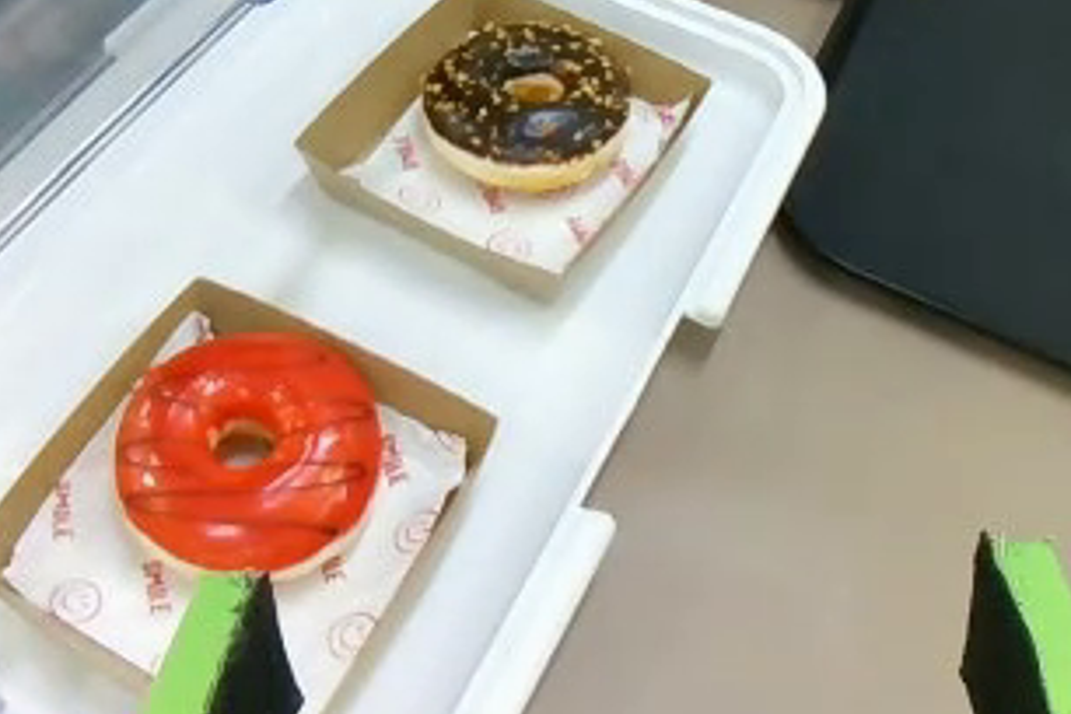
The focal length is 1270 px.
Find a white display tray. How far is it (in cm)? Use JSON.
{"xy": [197, 194], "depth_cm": 53.3}
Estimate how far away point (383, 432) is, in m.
0.454
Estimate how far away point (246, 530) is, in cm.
40.2
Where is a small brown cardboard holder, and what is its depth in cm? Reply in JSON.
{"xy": [358, 117], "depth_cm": 54.7}
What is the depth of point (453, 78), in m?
0.564
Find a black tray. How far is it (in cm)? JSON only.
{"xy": [1051, 145], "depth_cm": 62.3}
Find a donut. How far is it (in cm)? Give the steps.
Location: (250, 432)
Endpoints: (117, 453), (379, 453)
Size in the image = 379 - 117 = 262 px
Real size: about 9.1 cm
Depth = focal length * real size / size in the image = 1270 * 9.1 / 262 = 44.1 cm
